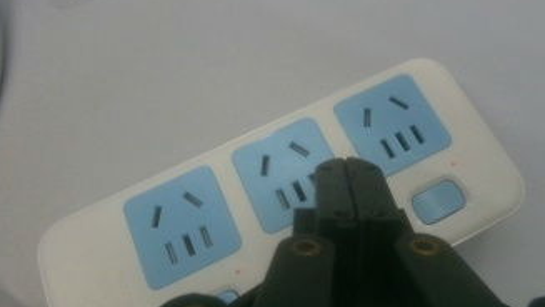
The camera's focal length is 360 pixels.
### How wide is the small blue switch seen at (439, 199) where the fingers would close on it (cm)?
1.1 centimeters

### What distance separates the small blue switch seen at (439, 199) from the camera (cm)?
12.6 centimeters

